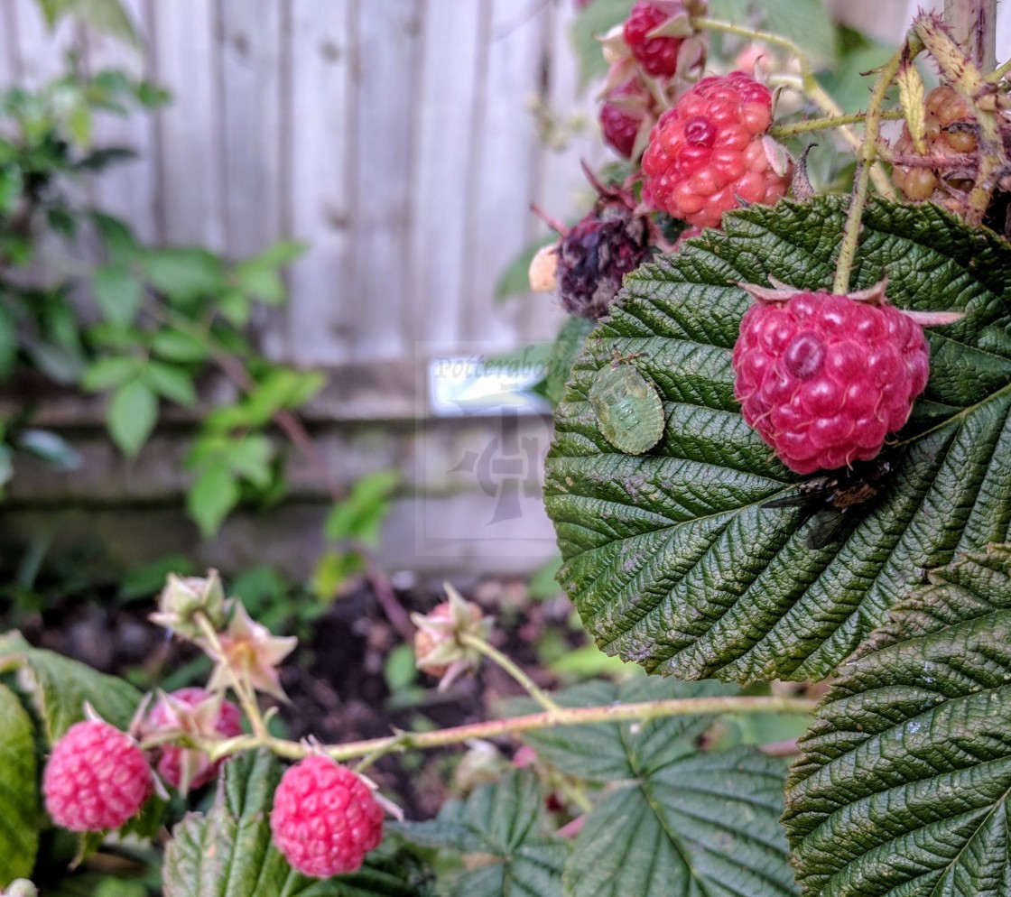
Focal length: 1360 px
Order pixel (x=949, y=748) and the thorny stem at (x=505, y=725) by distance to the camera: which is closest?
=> pixel (x=949, y=748)
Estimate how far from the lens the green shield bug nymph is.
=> Roughly 13.5 centimetres from the viewpoint.
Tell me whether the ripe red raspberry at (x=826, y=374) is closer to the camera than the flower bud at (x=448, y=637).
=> Yes
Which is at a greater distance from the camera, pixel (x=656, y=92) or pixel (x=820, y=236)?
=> Pixel (x=656, y=92) is further.
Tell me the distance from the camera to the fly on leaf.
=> Its depth is about 13.2 centimetres.
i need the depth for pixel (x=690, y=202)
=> About 14.3 centimetres.
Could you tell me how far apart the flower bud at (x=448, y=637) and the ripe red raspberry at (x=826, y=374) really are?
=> About 9.6 centimetres, straight-line.
